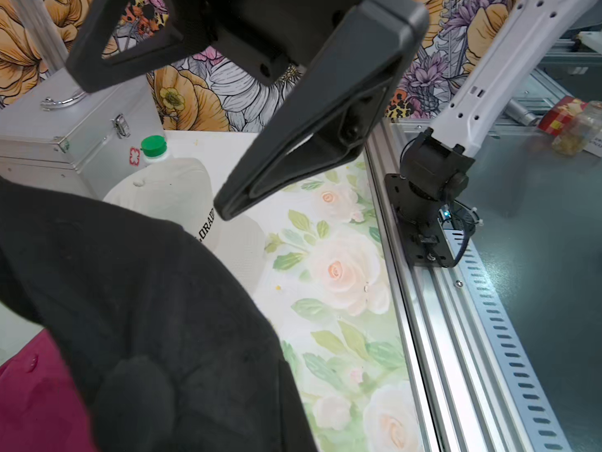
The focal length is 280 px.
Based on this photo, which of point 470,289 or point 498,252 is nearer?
point 470,289

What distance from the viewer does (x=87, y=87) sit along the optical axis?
121 mm

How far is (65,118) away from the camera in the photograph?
389 millimetres

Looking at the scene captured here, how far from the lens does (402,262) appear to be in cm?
46.4

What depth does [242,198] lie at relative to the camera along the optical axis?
111 millimetres

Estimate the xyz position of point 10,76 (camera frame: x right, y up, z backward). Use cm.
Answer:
(-58.0, 27.9, -49.6)

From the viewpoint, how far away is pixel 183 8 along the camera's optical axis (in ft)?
0.453

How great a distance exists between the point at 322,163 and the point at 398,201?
0.407 metres

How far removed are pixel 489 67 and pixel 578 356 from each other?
0.360m

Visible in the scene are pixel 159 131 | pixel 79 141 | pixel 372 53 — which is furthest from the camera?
pixel 159 131

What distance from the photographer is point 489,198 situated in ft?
1.856

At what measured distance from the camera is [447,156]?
408 millimetres

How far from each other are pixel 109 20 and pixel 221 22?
5.8cm

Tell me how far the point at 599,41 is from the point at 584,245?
0.818 m

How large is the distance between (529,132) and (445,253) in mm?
458

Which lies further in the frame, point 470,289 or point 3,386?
point 470,289

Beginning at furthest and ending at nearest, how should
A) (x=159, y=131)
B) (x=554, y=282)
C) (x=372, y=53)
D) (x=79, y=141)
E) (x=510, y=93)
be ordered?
1. (x=159, y=131)
2. (x=554, y=282)
3. (x=79, y=141)
4. (x=510, y=93)
5. (x=372, y=53)

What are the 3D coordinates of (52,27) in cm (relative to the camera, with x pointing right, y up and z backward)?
(-54.2, 40.5, -54.8)

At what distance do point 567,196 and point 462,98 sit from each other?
0.368 meters

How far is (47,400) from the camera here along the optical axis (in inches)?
10.12

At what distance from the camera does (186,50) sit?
15.2 cm

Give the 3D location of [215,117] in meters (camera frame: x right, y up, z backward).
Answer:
(-0.226, 0.268, -0.708)

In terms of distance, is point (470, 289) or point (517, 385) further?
point (470, 289)
